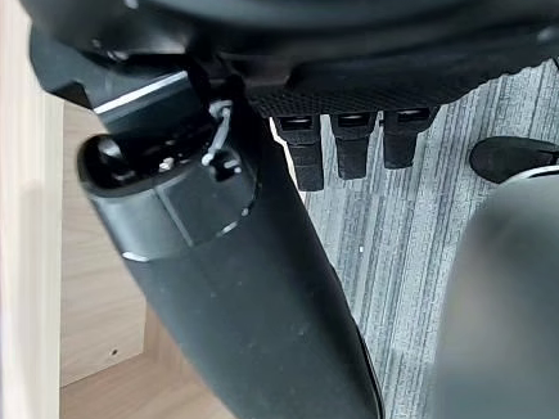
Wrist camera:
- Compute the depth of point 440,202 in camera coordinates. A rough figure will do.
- 596 millimetres, roughly.
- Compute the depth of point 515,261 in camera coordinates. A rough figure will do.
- 97 millimetres, roughly.
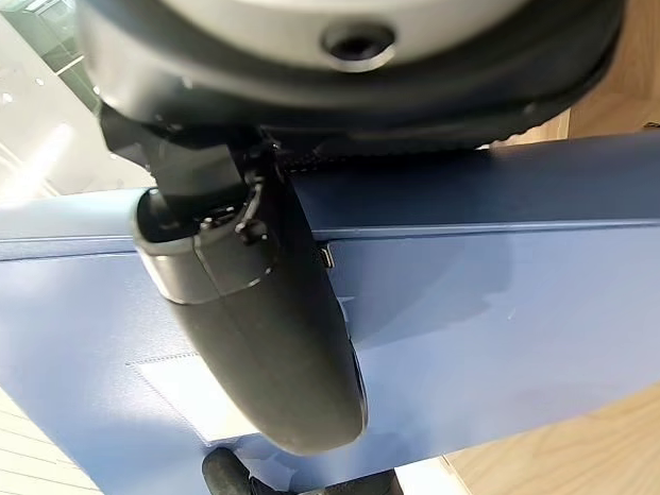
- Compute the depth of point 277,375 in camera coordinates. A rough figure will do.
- 65 millimetres, roughly.
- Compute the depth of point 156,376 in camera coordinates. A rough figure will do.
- 117 millimetres, roughly.
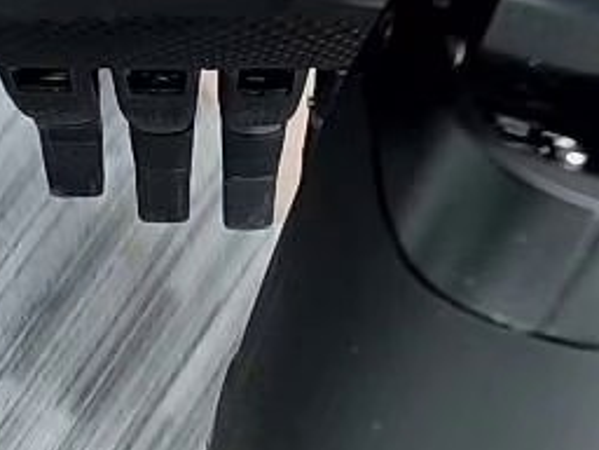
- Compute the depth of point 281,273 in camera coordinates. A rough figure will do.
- 70 millimetres, roughly.
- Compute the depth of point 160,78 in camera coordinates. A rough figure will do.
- 137 millimetres, roughly.
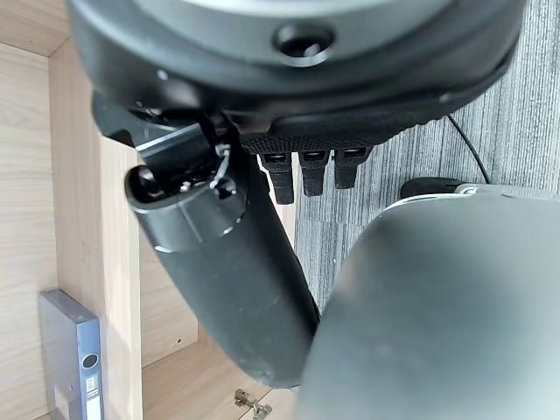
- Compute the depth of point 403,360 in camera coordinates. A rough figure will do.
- 70 millimetres, roughly.
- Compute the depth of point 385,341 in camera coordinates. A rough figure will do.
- 75 millimetres, roughly.
